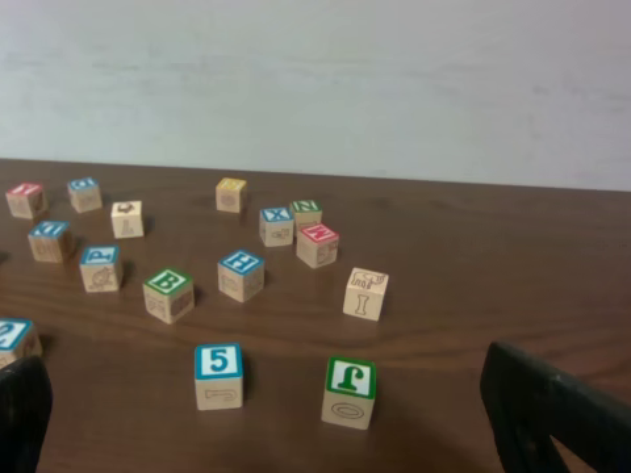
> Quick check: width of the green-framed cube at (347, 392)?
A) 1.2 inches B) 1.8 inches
A
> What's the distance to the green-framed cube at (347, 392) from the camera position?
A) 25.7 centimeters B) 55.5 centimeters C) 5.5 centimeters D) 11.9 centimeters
A
